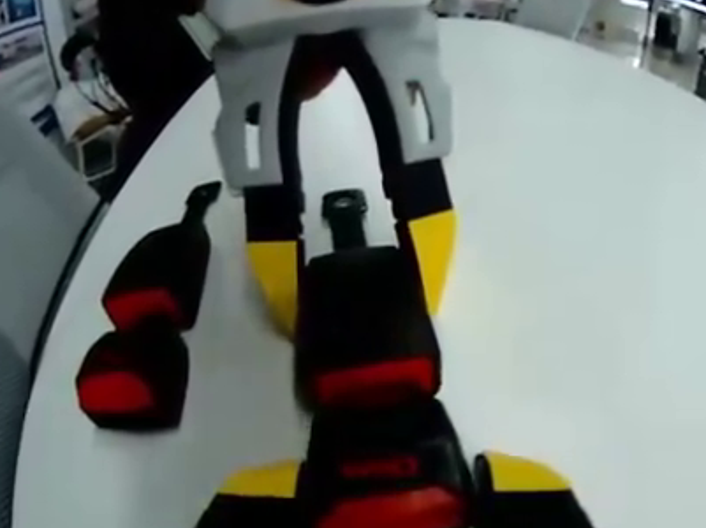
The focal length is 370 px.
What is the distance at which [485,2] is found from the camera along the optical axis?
411.6 cm

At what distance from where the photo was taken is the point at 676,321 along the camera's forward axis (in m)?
0.144

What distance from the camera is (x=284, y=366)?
0.513 feet

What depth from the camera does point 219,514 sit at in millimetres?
68

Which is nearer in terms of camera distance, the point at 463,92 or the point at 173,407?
the point at 173,407

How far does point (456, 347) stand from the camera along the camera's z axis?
0.505ft

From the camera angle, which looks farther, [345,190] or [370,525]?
[345,190]

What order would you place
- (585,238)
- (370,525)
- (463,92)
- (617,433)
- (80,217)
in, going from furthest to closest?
(463,92)
(80,217)
(585,238)
(617,433)
(370,525)

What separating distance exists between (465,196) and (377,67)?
136 millimetres

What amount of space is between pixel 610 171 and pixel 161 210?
38.5cm

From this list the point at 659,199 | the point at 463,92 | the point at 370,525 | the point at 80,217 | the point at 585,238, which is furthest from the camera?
the point at 463,92

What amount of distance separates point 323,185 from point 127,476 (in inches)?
8.73

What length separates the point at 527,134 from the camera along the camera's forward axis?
1.046 feet

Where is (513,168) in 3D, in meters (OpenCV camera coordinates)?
(0.125, -0.078, 0.268)

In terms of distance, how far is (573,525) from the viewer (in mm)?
54

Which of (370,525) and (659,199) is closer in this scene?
(370,525)

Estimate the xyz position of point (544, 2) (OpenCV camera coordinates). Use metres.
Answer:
(0.784, -1.155, 1.148)

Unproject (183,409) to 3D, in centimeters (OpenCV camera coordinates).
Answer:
(-7.6, 6.2, 14.4)

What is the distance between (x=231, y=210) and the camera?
0.848 feet

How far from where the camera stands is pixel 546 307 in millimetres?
165

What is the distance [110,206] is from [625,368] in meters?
0.419

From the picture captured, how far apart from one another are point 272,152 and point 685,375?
0.708ft

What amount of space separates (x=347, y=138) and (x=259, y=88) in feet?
0.696
